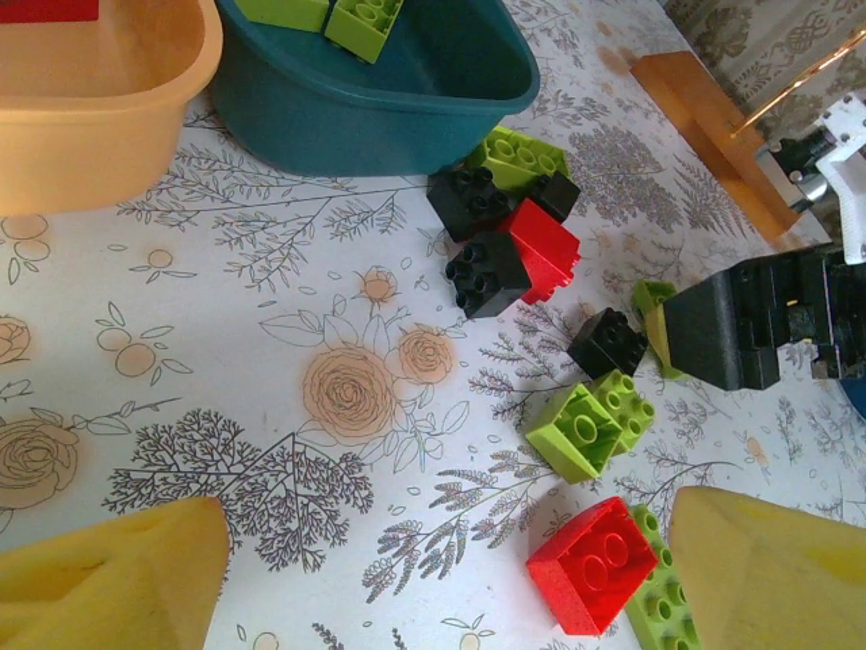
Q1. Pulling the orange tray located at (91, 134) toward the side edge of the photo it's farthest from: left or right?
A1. right

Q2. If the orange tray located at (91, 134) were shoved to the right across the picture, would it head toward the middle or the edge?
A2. the middle

